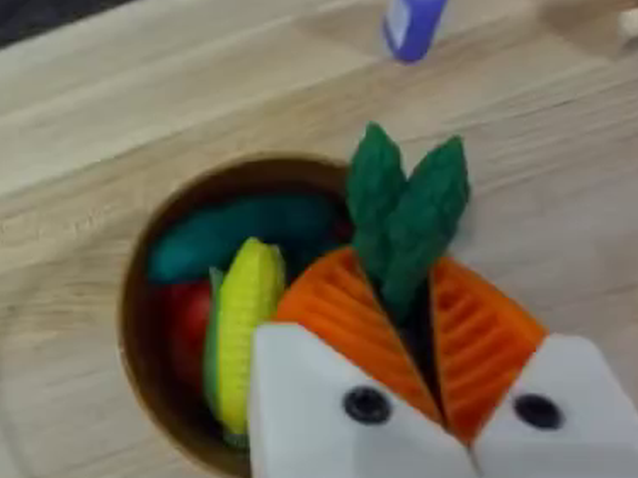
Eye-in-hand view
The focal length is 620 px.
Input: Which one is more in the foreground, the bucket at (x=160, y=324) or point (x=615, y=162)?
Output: The bucket at (x=160, y=324).
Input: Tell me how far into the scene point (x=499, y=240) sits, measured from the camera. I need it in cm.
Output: Approx. 37.3 centimeters.
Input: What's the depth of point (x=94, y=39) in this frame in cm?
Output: Approx. 39.8 centimeters.
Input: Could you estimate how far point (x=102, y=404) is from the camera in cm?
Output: Approx. 33.7 centimeters.
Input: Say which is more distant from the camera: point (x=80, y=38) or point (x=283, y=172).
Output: Point (x=80, y=38).
